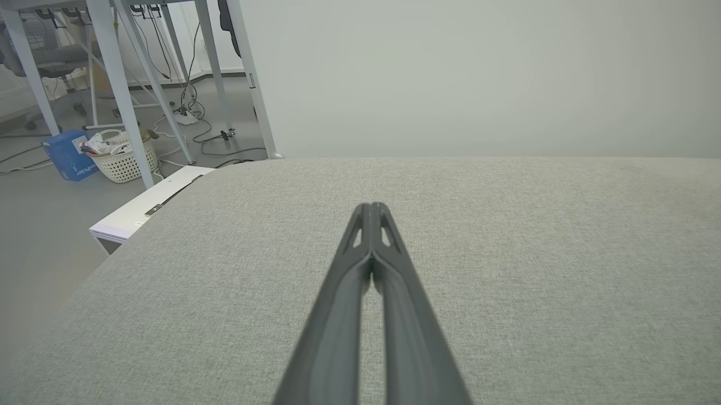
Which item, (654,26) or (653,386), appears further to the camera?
(654,26)

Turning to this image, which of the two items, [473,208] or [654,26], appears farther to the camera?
[654,26]

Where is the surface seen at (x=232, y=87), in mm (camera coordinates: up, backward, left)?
(944, -2444, 1140)

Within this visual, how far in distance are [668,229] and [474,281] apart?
23.1 cm

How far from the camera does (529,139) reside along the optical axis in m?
0.637

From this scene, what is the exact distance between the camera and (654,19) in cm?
46.8

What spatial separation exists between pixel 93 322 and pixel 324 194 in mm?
264

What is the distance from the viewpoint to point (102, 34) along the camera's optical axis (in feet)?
2.499

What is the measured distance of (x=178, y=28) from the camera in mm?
2312

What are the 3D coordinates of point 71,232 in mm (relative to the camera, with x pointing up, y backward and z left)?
(-148, -979, 1077)

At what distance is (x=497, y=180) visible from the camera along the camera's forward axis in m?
0.374

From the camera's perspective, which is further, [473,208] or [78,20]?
[78,20]

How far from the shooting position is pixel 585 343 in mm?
195

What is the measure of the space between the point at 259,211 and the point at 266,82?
42.6 cm

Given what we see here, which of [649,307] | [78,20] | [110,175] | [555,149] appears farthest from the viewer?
[78,20]

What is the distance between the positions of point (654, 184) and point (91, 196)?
1782mm

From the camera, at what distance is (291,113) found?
2.270ft

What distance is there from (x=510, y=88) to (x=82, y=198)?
65.79 inches

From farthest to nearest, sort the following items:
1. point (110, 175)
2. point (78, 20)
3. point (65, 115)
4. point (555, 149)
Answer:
1. point (65, 115)
2. point (78, 20)
3. point (110, 175)
4. point (555, 149)

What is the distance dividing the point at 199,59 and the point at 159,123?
108.5 cm

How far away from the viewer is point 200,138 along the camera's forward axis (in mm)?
1565

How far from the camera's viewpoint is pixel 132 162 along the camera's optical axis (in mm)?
1177

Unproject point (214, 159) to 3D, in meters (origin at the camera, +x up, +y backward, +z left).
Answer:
(0.163, -1.340, 0.709)
